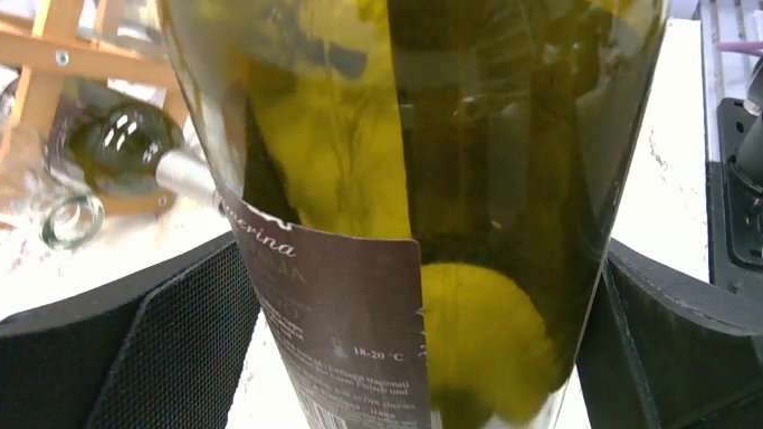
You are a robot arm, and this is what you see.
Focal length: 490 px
I want to know the distance between the gripper fingertips and the rack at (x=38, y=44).
Options: 429 mm | 119 mm | 280 mm | 183 mm
280 mm
how far the wine bottle at (x=116, y=141) from gripper fingers
Options: 525 mm | 153 mm | 82 mm | 283 mm
283 mm
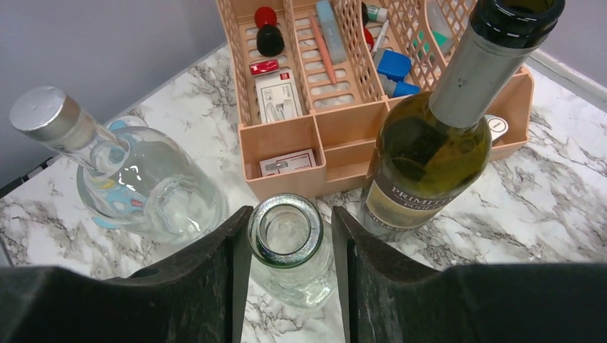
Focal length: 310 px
I want to know the distance between the gripper fingertips and the marble.
Options: 127 mm | 346 mm | 209 mm | 572 mm
346 mm
how far the silver cap at (x=45, y=111) from gripper fingers
Options: 159 mm | 74 mm | 341 mm
159 mm
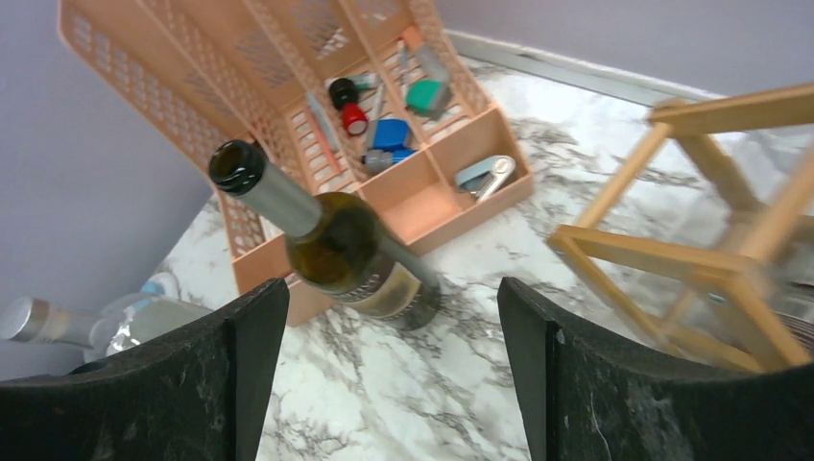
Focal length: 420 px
I want to know the distance between the gripper fingertips and the marble at (x=385, y=394).
Options: 1181 mm | 614 mm | 319 mm
319 mm
how far the bottle at (x=348, y=258) from gripper fingers
Options: 134 mm | 246 mm | 39 mm | 72 mm
134 mm
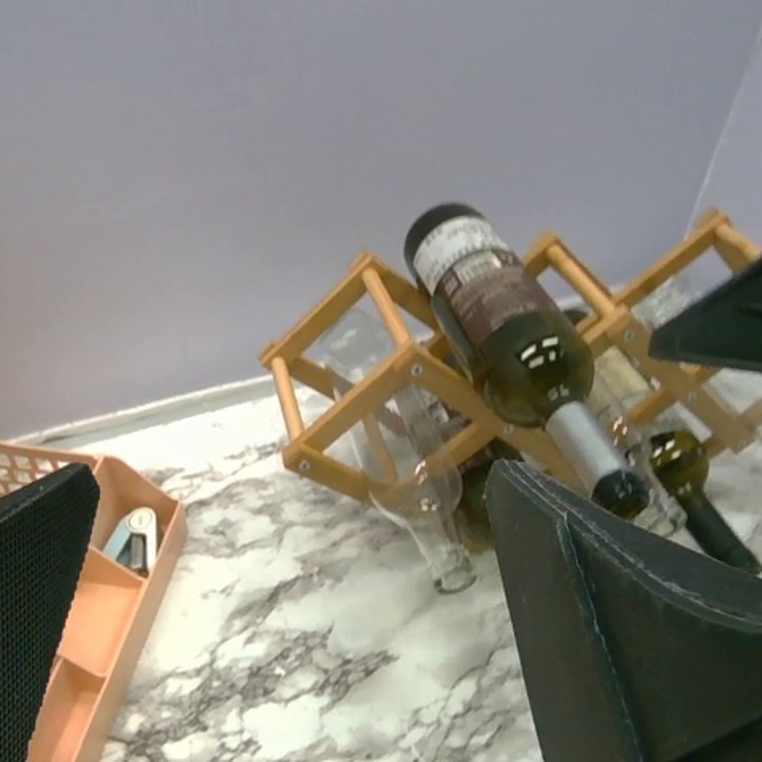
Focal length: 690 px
I want to know the distance between the gripper fingertips and the bottle at (x=521, y=350).
Options: 571 mm | 306 mm
306 mm
how far the marble from gripper fingers
Options: 429 mm | 848 mm
429 mm
